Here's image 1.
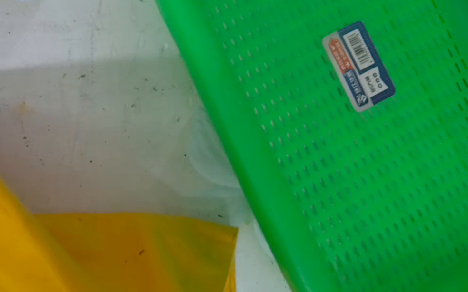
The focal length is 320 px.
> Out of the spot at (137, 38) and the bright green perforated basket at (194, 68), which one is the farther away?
Of the two, the spot at (137, 38) and the bright green perforated basket at (194, 68), the farther is the spot at (137, 38).
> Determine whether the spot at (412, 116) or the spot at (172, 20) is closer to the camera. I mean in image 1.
Between the spot at (172, 20) and the spot at (412, 116), the nearer to the camera turns out to be the spot at (172, 20).
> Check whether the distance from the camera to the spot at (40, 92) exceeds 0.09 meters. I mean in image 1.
yes
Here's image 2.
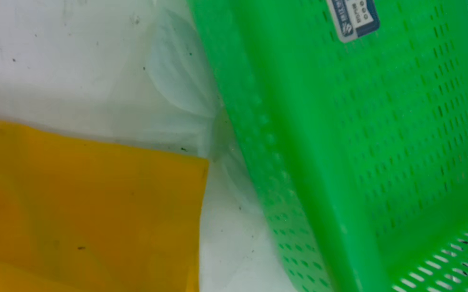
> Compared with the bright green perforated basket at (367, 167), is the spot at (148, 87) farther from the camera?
no
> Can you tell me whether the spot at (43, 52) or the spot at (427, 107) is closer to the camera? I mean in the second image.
Of the spot at (43, 52) and the spot at (427, 107), the shallower in depth is the spot at (43, 52).
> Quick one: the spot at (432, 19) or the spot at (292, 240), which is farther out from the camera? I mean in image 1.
Between the spot at (292, 240) and the spot at (432, 19), the greater distance from the camera belongs to the spot at (432, 19).
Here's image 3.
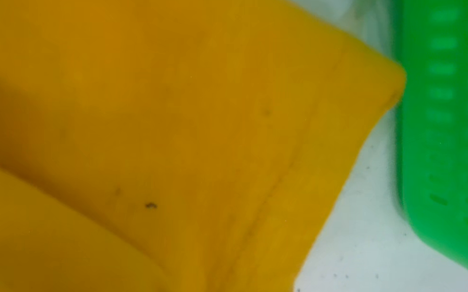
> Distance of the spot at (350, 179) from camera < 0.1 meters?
no
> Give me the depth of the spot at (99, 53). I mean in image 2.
The depth of the spot at (99, 53) is 0.152 meters.
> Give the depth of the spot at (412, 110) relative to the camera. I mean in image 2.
The spot at (412, 110) has a depth from the camera of 0.239 meters.
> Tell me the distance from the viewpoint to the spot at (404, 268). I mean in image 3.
The spot at (404, 268) is at a depth of 0.173 meters.
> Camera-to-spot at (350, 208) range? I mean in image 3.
Looking through the camera, the spot at (350, 208) is about 0.139 meters away.
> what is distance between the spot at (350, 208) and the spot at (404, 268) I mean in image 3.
The spot at (350, 208) and the spot at (404, 268) sit about 0.061 meters from each other.
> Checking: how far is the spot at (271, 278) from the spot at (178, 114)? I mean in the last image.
Measured in 3D, the distance from the spot at (271, 278) to the spot at (178, 114) is 0.064 meters.
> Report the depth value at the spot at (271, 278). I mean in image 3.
Along the camera's viewing axis, the spot at (271, 278) is 0.113 meters out.
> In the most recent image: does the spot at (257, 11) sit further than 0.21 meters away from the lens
no
